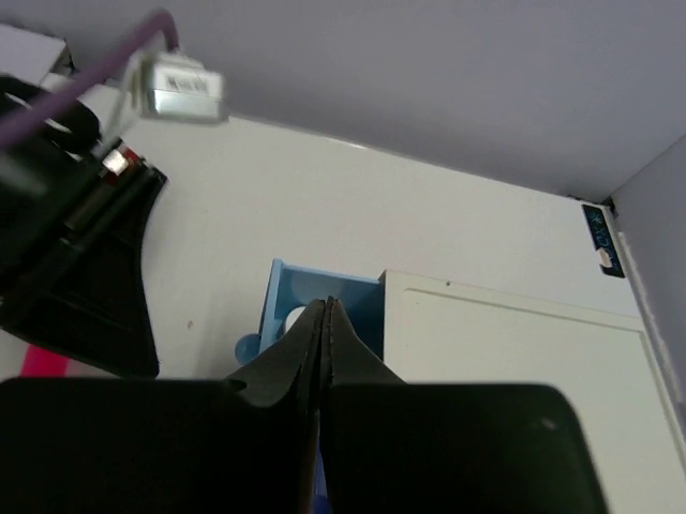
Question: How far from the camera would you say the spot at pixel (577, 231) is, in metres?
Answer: About 0.535 metres.

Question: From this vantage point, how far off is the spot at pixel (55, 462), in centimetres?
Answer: About 3.0 centimetres.

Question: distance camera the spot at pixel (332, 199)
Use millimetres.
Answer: About 454 millimetres.

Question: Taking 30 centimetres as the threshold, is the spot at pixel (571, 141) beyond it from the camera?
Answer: Yes.

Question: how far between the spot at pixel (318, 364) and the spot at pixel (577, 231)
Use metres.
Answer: About 0.541 metres.

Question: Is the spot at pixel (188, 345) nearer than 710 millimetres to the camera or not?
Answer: Yes.

